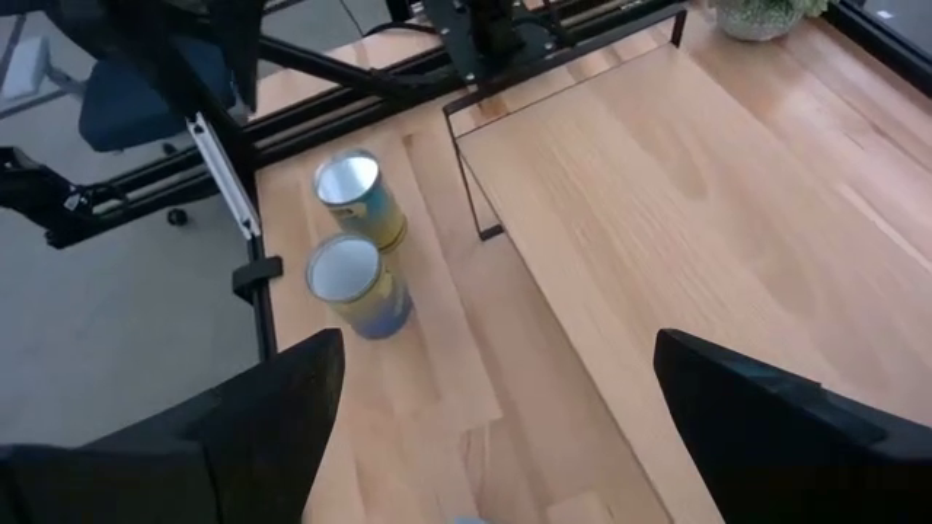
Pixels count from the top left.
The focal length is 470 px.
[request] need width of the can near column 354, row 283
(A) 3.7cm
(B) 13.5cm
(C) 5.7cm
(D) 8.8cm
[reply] C
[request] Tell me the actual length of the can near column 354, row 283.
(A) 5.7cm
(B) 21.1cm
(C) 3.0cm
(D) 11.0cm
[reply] D
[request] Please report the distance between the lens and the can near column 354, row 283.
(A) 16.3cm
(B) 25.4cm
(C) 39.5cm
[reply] C
